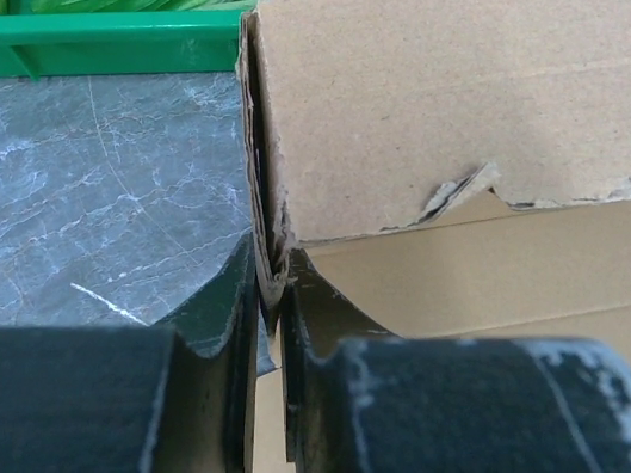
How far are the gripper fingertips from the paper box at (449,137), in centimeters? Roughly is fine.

8 cm

